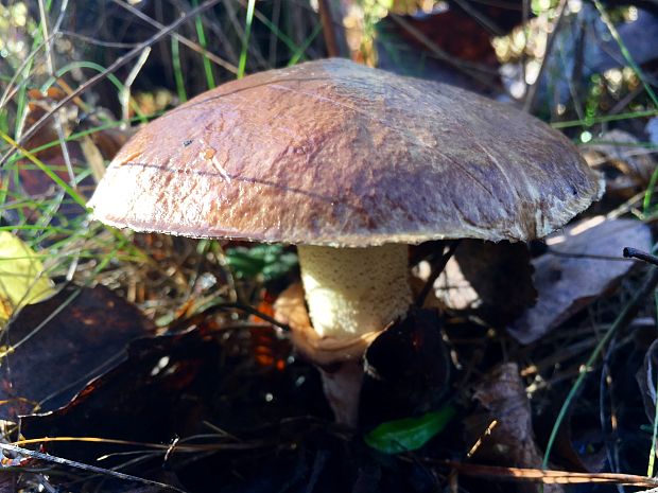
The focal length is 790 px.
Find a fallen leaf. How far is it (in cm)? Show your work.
Location: (578, 271)
Edge pixels: (512, 335), (631, 219)
Size in pixels = √((631 − 512)² + (335 − 219)²) = 166 px
Physical size ≈ 4.0 cm
Distance from the camera = focal length × physical size / size in pixels = 790 × 4.0 / 166 = 19.0 cm
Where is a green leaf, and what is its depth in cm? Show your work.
Location: (409, 432)
Edge pixels: (368, 444), (455, 414)
Size in pixels = √((455 − 368)² + (444 − 414)²) = 92 px
Physical size ≈ 2.0 cm
Distance from the camera = focal length × physical size / size in pixels = 790 × 2.0 / 92 = 17.2 cm
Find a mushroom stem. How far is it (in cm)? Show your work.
Location: (352, 307)
Edge pixels: (338, 420), (361, 248)
Size in pixels = √((361 − 338)² + (420 − 248)²) = 174 px
Physical size ≈ 3.7 cm
Distance from the camera = focal length × physical size / size in pixels = 790 × 3.7 / 174 = 16.8 cm
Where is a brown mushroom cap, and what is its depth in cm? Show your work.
Location: (344, 165)
Edge pixels: (110, 165), (594, 174)
Size in pixels = √((594 − 110)² + (174 − 165)²) = 484 px
Physical size ≈ 8.5 cm
Distance from the camera = focal length × physical size / size in pixels = 790 × 8.5 / 484 = 13.9 cm
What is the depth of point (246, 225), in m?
0.131
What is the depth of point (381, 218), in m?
0.130
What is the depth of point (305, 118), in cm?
14.1
